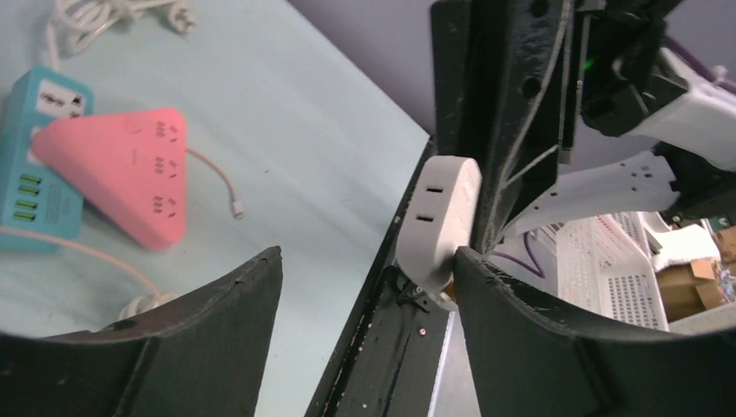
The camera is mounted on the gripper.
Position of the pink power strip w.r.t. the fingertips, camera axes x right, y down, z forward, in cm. -22.1, -6.7, 17.4
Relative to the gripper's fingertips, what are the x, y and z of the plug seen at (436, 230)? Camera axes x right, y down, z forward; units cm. 2.5, -1.1, -1.3
